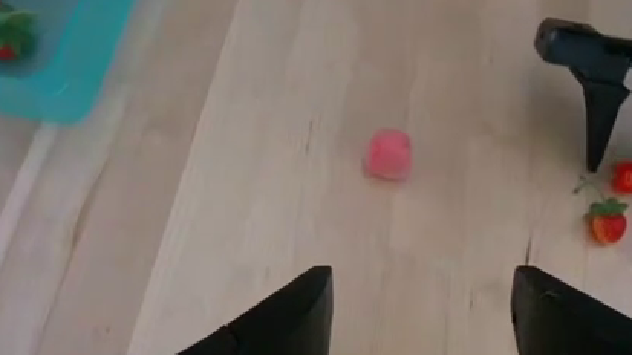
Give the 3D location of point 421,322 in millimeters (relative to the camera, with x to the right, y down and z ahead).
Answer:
(67, 92, 306)

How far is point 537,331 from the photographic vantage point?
3.23 inches

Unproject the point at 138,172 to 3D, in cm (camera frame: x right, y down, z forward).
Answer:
(-11.1, -0.3, 33.1)

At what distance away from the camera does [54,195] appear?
322 millimetres

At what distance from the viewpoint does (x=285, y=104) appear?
1.167ft

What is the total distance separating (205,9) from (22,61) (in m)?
0.124

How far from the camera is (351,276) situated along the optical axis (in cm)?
31.4

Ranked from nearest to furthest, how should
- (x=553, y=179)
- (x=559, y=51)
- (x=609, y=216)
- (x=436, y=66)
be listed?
(x=559, y=51) → (x=609, y=216) → (x=553, y=179) → (x=436, y=66)

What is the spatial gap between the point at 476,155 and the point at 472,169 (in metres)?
0.012

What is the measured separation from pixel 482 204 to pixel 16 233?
0.295m

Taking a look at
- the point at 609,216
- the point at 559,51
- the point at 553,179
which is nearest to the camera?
the point at 559,51

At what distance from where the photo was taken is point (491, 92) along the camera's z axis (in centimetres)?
37.2

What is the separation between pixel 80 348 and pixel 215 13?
24.1cm

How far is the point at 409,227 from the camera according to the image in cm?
32.9

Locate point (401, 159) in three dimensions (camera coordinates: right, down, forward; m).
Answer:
(0.057, -0.011, 0.324)

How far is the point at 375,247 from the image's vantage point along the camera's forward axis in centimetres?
32.2

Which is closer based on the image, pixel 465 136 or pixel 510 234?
pixel 510 234

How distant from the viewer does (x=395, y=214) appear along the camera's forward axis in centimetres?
33.1

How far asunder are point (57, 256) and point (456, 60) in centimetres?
30.4

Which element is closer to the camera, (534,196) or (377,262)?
(377,262)

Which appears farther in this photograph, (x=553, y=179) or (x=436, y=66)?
(x=436, y=66)

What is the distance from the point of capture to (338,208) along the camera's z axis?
13.01 inches

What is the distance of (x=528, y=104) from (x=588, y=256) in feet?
0.405
